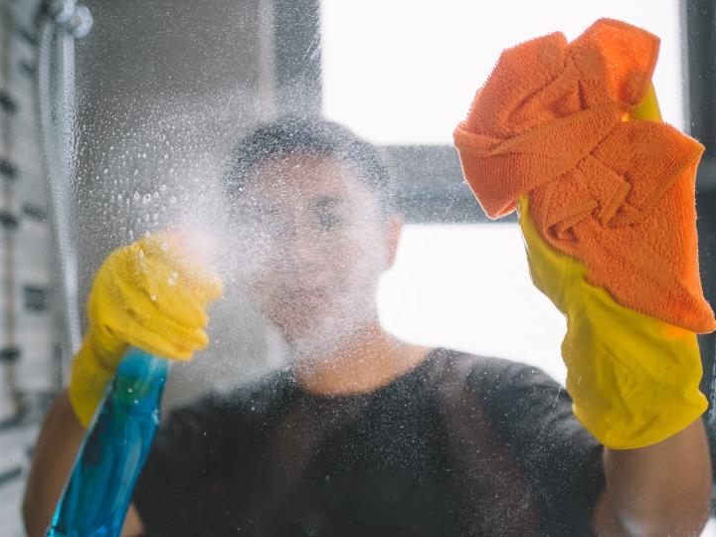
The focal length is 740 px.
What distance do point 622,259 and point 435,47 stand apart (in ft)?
0.84

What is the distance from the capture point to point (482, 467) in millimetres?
682

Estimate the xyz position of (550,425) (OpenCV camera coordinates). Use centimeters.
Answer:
(17, 14, 69)

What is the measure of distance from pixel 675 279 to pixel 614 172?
109 millimetres

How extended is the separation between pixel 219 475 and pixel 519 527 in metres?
0.28

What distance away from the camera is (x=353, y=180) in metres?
0.69

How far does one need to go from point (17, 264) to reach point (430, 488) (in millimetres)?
430

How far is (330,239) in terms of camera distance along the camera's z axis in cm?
68

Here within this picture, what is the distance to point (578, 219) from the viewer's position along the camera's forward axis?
0.67m

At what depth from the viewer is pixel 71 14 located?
0.68 m

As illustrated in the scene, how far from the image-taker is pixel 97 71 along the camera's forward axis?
2.26 ft

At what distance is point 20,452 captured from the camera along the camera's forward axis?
2.18 feet

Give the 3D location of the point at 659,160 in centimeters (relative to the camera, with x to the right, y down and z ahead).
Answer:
(27, -10, 67)

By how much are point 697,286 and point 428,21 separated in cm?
35

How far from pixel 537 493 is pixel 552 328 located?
0.15m

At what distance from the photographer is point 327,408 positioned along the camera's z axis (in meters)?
0.68

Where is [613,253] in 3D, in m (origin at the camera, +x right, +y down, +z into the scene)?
(0.22, -0.01, 0.67)

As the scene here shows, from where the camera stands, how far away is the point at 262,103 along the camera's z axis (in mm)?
691
